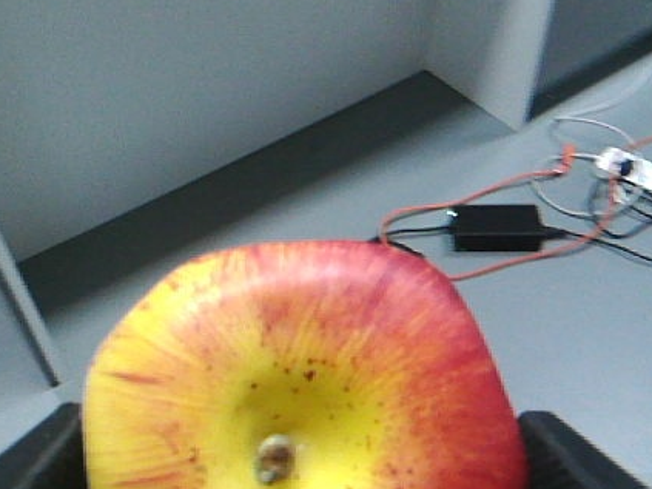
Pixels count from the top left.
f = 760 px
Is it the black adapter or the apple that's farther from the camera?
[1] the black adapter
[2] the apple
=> 1
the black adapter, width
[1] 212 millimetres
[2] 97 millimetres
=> 2
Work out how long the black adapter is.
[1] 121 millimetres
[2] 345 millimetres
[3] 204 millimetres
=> 3
